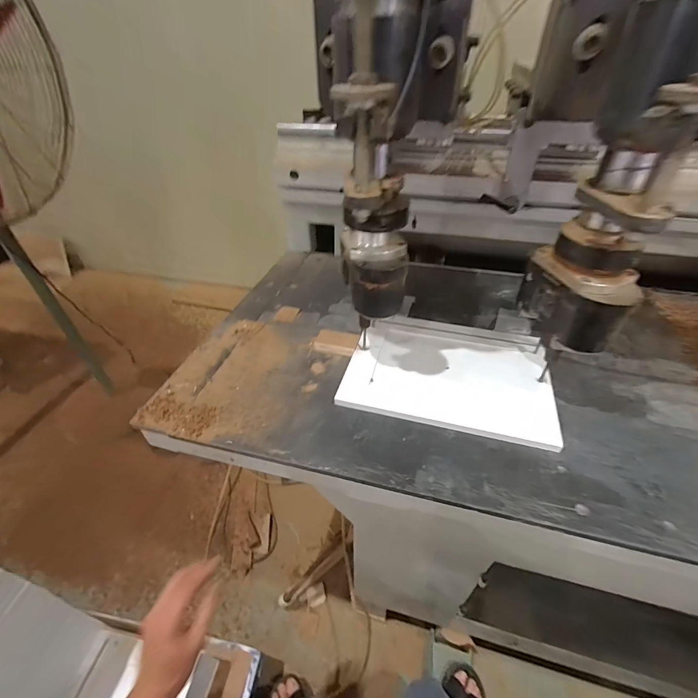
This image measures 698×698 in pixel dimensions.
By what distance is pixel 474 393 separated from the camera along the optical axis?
508mm

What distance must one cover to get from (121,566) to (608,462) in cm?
128.4

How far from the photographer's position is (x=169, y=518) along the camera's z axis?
3.678ft

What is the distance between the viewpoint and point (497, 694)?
0.817 metres

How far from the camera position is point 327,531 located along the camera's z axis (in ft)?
3.605

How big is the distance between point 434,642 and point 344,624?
0.227 m

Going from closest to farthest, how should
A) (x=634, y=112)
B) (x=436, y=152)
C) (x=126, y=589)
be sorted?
(x=634, y=112) → (x=436, y=152) → (x=126, y=589)

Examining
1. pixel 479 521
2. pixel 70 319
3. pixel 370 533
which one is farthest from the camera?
pixel 70 319

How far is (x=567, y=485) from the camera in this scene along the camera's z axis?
1.318 ft

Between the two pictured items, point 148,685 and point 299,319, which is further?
point 299,319

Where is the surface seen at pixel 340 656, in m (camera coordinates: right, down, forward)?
(-0.020, 0.755, 0.878)

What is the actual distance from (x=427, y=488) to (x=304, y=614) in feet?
2.563

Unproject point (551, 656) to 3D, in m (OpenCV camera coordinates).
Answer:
(0.439, 0.666, 0.773)

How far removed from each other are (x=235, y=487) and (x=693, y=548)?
3.738ft

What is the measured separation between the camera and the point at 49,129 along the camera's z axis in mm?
959

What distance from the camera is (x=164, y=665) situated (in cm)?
36.5

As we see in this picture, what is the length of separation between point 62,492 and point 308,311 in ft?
3.804

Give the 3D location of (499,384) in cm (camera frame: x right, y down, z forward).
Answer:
(21.7, 5.1, 51.5)

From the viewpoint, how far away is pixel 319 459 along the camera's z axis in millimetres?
434

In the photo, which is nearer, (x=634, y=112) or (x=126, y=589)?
(x=634, y=112)

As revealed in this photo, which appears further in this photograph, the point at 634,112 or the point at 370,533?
the point at 370,533

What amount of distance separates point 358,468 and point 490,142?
621mm

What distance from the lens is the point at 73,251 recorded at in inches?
78.82
